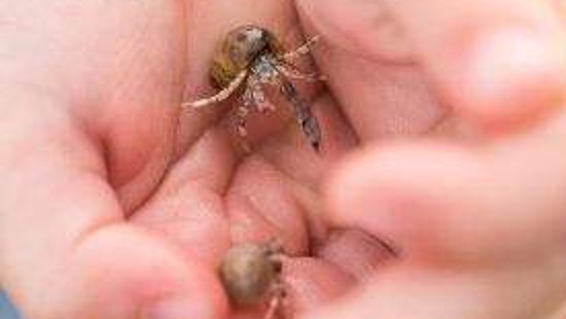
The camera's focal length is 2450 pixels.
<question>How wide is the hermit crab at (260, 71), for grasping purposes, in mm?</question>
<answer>Approximately 16 millimeters.</answer>
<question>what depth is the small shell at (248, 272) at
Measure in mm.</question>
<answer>Approximately 276 millimeters.</answer>
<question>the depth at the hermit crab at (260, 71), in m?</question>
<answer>Approximately 0.29 meters.</answer>
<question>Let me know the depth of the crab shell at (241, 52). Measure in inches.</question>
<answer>Approximately 12 inches.</answer>
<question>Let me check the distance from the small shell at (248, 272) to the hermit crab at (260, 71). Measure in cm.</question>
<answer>Approximately 3 centimeters.</answer>
